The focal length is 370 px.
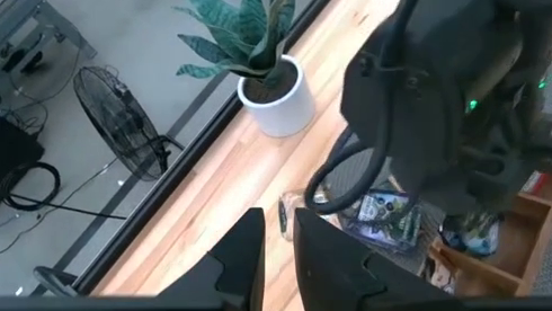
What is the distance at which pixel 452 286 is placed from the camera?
0.35 meters

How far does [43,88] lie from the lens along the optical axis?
253.1 centimetres

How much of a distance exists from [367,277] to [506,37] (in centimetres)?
15.7

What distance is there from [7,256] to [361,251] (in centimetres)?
232.8

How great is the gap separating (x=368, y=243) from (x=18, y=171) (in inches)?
90.19

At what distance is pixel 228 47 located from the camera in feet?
1.46

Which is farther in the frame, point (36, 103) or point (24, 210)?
point (36, 103)

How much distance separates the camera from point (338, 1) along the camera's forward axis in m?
0.65

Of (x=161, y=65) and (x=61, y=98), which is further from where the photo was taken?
(x=61, y=98)

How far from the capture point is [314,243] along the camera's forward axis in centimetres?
8.2

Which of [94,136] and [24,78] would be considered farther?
[24,78]

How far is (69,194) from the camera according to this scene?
1.88m

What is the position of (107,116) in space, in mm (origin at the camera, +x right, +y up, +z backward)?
(-701, 162, -1463)

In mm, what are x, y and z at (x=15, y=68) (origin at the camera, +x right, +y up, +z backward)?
(-1802, 605, -2371)

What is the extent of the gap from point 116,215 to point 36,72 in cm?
174.6

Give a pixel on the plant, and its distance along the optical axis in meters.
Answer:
(246,36), 0.439 meters

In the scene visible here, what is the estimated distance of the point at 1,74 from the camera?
2367 mm

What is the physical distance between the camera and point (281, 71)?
492mm
